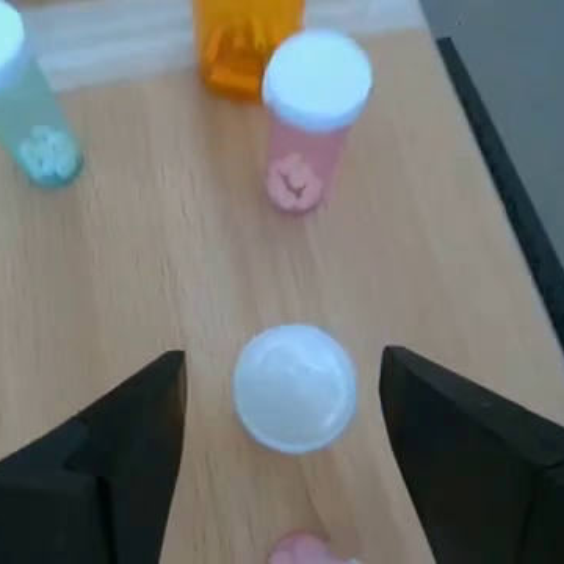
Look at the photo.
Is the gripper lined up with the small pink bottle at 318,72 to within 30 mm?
No

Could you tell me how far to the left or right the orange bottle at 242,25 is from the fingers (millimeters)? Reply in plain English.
Something like 9 mm to the left.

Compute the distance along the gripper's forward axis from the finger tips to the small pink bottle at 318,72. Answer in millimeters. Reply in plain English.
Around 39 mm forward.

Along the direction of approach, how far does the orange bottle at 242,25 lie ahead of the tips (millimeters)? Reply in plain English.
91 mm ahead.

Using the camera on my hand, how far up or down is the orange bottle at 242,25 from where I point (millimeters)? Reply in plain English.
Roughly 77 mm up.

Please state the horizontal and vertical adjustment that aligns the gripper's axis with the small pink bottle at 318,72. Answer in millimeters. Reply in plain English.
It's 10 mm to the right and 61 mm up.

